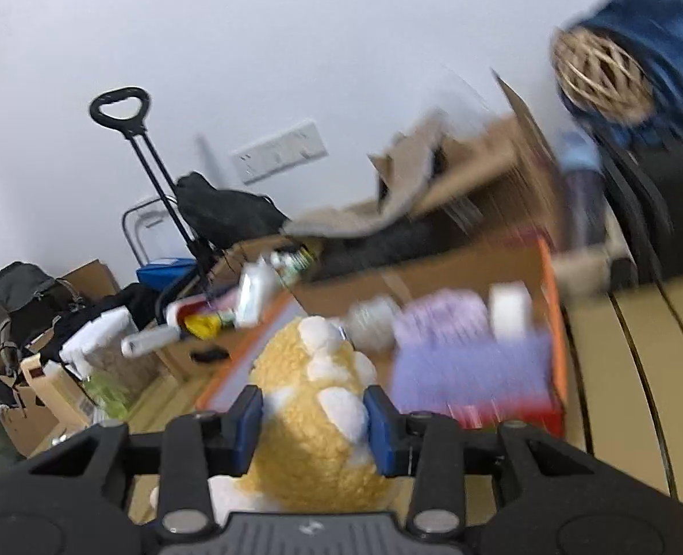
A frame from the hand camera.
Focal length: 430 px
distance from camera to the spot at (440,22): 78 cm
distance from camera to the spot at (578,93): 66 cm
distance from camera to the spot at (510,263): 43 cm
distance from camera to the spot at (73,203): 132 cm
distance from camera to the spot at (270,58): 92 cm
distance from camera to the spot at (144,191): 122 cm
